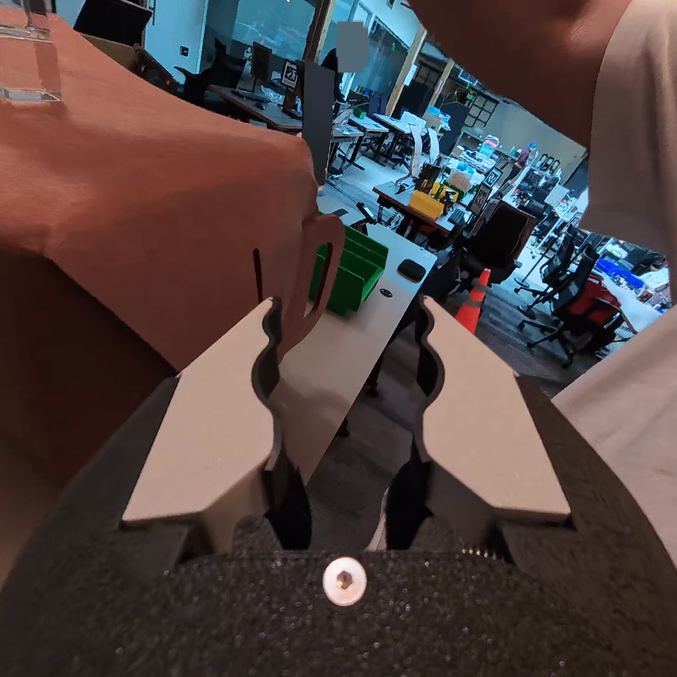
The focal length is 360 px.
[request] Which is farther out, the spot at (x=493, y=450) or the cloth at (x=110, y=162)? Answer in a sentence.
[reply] The cloth at (x=110, y=162) sits farther back.
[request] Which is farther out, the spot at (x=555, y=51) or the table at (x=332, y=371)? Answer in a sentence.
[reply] The table at (x=332, y=371) sits farther back.
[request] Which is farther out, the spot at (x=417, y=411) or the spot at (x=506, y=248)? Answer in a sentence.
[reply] The spot at (x=506, y=248) sits farther back.
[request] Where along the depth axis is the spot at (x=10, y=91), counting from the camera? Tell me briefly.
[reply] 260 millimeters, roughly.
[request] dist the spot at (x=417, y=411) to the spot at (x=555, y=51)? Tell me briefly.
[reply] Looks like 2081 millimeters.
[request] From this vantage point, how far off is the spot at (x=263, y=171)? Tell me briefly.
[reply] 280 millimeters from the camera.
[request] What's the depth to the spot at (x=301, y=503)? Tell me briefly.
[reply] Depth: 322 millimeters.
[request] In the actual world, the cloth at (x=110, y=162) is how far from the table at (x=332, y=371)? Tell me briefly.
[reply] Roughly 428 millimeters in a straight line.
